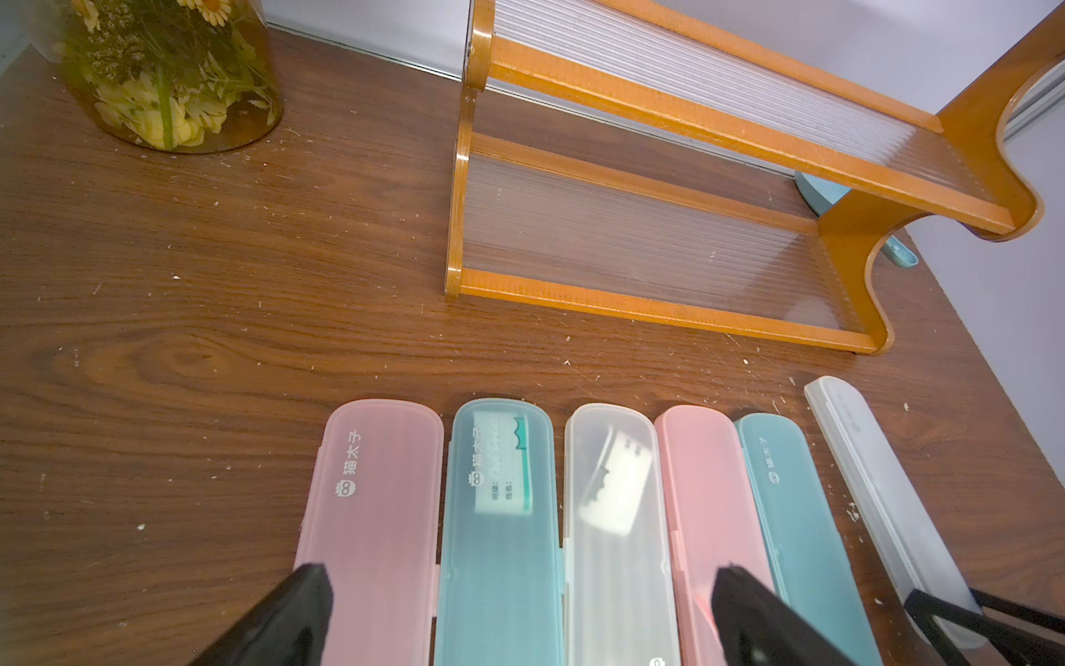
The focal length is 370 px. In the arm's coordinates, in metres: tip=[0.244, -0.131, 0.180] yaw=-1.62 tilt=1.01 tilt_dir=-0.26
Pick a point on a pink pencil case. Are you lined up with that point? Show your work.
Pink pencil case: pixel (371, 519)
Spot straight below the gripper: (452, 581)
Gap right in the image ≈ -0.050 m
Gap up in the image ≈ 0.031 m
Image right, in the arm's axes = (cos(yaw), sin(yaw)) = (cos(-1.62), sin(-1.62)) = (-0.049, -0.999)
Image up, in the arm's axes = (-sin(yaw), cos(yaw)) = (0.999, -0.049)
Move = gap right × image right + gap up × image up = -0.050 × (-0.049, -0.999) + 0.031 × (0.999, -0.049) = (0.033, 0.048) m
Goal = tip + move = (0.244, -0.131) + (0.033, 0.048) = (0.277, -0.083) m
Distance to move = √(0.033² + 0.048²) = 0.058 m
Lined up (within 0.02 m)? 0.058 ≥ 0.02, so no
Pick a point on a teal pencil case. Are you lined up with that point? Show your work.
Teal pencil case: pixel (501, 553)
Spot straight below the gripper: (452, 581)
Gap right in the image ≈ 0.029 m
Gap up in the image ≈ 0.014 m
Image right, in the arm's axes = (cos(yaw), sin(yaw)) = (cos(-1.62), sin(-1.62)) = (-0.049, -0.999)
Image up, in the arm's axes = (-sin(yaw), cos(yaw)) = (0.999, -0.049)
Move = gap right × image right + gap up × image up = 0.029 × (-0.049, -0.999) + 0.014 × (0.999, -0.049) = (0.013, -0.030) m
Goal = tip + move = (0.244, -0.131) + (0.013, -0.030) = (0.257, -0.161) m
Distance to move = √(0.013² + (-0.030)²) = 0.033 m
Lined up (within 0.02 m)? 0.033 ≥ 0.02, so no
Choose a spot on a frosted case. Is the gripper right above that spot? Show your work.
Frosted case: pixel (619, 586)
Spot straight below the gripper: (452, 581)
Gap right in the image ≈ 0.109 m
Gap up in the image ≈ -0.003 m
Image right, in the arm's axes = (cos(yaw), sin(yaw)) = (cos(-1.62), sin(-1.62)) = (-0.049, -0.999)
Image up, in the arm's axes = (-sin(yaw), cos(yaw)) = (0.999, -0.049)
Move = gap right × image right + gap up × image up = 0.109 × (-0.049, -0.999) + (-0.003) × (0.999, -0.049) = (-0.008, -0.109) m
Goal = tip + move = (0.244, -0.131) + (-0.008, -0.109) = (0.236, -0.240) m
Distance to move = √((-0.008)² + (-0.109)²) = 0.109 m
Lined up (within 0.02 m)? 0.109 ≥ 0.02, so no
